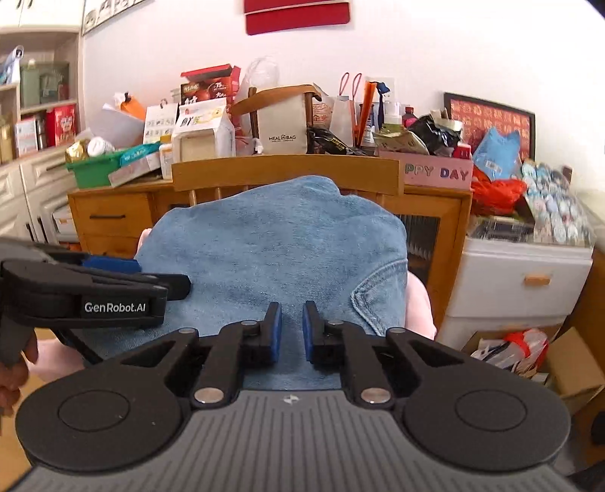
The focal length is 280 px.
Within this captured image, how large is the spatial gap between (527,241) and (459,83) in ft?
1.837

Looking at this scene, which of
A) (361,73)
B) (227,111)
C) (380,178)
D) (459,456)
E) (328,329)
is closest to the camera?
(459,456)

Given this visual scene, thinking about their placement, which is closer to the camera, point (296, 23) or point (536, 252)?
point (536, 252)

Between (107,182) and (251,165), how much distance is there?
50.5 cm

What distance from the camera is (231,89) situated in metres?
0.673

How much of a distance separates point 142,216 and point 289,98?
1.645ft

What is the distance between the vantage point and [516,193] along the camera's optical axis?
0.538m

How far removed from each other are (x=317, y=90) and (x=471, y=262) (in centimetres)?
57.7

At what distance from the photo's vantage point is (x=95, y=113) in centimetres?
98.4

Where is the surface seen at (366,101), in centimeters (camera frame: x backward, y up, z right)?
(-62.9, 38.4, 18.1)

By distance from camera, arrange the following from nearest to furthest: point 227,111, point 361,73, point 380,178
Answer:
point 380,178 < point 227,111 < point 361,73

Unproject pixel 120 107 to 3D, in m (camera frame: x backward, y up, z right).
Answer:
(-0.780, 0.531, -0.648)

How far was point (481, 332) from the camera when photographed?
0.661m

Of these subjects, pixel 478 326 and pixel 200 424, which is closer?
pixel 200 424

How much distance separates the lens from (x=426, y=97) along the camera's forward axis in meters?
0.755

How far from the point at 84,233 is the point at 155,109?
0.484 meters

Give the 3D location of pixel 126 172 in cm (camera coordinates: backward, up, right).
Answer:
(-64.1, 21.7, -46.4)

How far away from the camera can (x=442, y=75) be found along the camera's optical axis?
705mm

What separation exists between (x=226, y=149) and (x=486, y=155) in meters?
0.750

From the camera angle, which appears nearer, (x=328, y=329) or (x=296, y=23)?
(x=328, y=329)

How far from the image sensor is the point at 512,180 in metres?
0.563

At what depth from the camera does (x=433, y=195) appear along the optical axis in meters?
0.531

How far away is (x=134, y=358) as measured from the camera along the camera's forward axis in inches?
2.71
